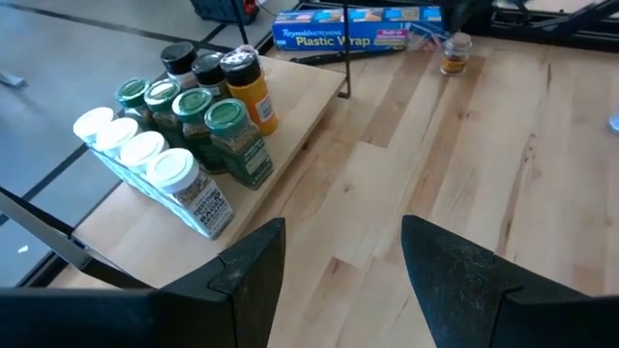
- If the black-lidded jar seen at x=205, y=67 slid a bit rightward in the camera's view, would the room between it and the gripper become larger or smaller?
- smaller
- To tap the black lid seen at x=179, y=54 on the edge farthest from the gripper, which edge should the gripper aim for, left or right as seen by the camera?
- left
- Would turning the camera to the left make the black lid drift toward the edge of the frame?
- no
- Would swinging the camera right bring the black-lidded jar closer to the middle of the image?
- no
